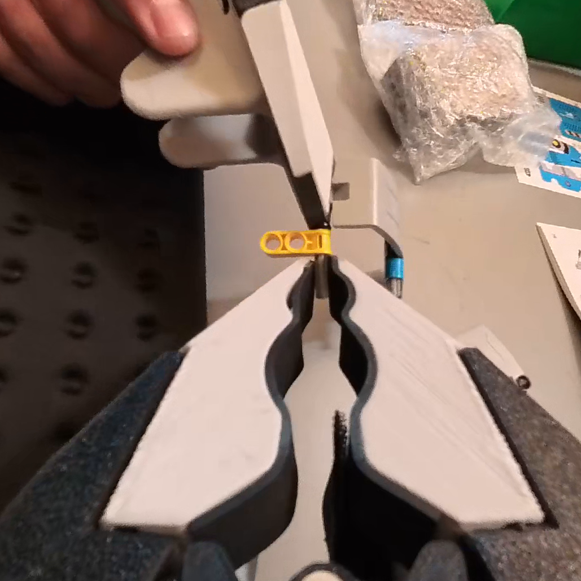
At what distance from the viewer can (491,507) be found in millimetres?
61

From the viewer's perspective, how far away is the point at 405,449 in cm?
7.1

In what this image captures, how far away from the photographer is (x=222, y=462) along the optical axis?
0.236 ft

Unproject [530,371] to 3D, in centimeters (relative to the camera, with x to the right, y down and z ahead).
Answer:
(14.4, 4.9, 25.7)

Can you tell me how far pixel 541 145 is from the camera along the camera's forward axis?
0.334m

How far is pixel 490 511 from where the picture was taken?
61 mm

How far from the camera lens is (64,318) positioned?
0.177 metres

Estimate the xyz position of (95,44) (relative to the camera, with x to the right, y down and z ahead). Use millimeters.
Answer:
(-69, -88, 176)

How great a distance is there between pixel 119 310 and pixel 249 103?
0.307 feet

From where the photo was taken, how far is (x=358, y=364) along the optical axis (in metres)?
0.100

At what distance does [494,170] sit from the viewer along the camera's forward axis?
0.339 m

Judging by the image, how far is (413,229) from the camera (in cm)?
28.4

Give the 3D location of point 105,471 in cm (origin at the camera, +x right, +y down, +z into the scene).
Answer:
(-2.8, 2.8, 7.2)
